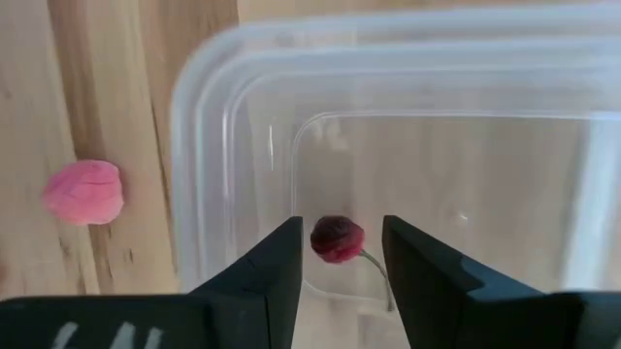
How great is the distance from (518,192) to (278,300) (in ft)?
0.337

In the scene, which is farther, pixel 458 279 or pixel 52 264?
pixel 52 264

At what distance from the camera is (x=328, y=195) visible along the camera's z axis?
0.427 feet

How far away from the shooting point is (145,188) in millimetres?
141

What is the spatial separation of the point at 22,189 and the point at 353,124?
160mm

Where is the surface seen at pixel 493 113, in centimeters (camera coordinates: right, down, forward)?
(6.7, -2.4, 11.6)

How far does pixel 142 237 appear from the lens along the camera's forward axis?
0.146 m

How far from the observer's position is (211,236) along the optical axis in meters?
0.141

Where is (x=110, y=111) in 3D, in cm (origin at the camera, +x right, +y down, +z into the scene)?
(-8.9, -2.9, 13.6)

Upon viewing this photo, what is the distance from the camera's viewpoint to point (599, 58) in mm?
109

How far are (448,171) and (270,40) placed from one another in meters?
0.086

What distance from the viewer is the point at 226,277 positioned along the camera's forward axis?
0.065 metres

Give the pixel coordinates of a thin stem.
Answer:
(381, 268)

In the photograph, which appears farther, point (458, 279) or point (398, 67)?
point (398, 67)

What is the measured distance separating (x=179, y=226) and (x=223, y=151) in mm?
41

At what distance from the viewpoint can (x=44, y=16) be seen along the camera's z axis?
13.2cm

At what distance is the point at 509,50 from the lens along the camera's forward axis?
0.366 ft

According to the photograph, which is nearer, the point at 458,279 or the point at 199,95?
the point at 458,279
